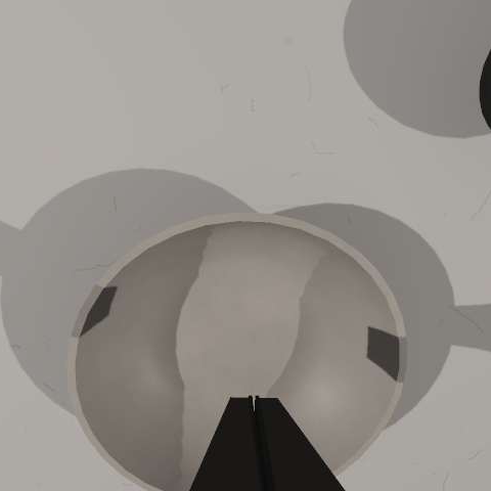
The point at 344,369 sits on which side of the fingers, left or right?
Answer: right
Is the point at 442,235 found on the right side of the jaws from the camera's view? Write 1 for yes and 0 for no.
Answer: 1
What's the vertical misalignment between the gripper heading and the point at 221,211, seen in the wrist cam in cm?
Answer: up: 4.9
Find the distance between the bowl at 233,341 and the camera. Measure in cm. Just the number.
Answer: 17.8
